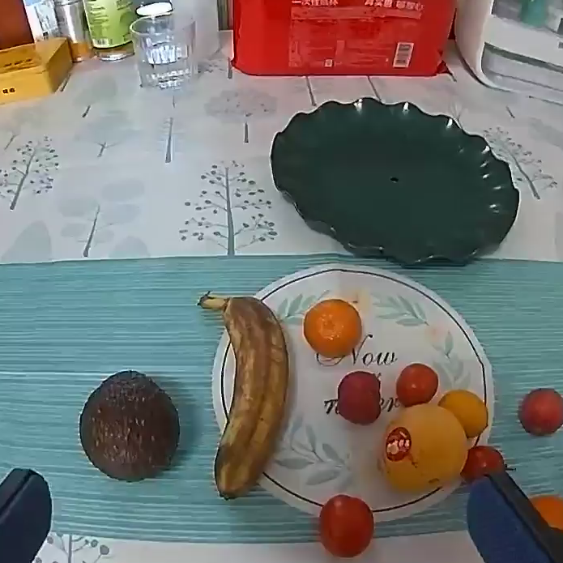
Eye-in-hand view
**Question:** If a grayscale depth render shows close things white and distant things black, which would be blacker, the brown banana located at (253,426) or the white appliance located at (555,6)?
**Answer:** the white appliance

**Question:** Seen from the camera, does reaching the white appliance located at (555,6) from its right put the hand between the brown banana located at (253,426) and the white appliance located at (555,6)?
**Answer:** no

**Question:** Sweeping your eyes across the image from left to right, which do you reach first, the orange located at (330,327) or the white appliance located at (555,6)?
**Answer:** the orange

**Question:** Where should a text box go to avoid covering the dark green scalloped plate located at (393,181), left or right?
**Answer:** left

